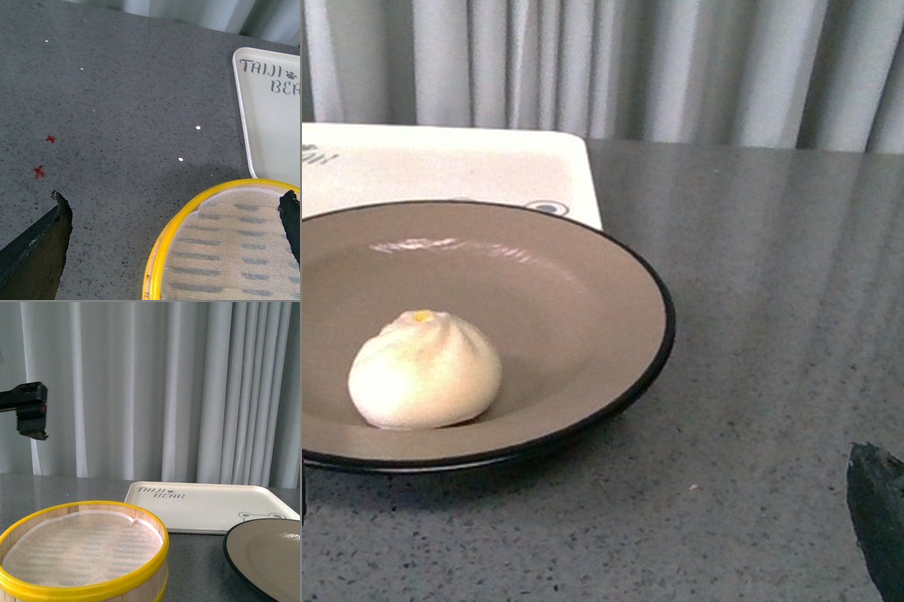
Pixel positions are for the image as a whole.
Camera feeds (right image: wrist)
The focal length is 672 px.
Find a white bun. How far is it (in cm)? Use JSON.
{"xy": [425, 369], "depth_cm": 23.8}
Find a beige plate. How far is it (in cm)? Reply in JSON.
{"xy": [559, 304], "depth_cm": 34.7}
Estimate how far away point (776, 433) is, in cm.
30.2
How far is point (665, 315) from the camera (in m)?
0.291
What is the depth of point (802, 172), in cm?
63.7
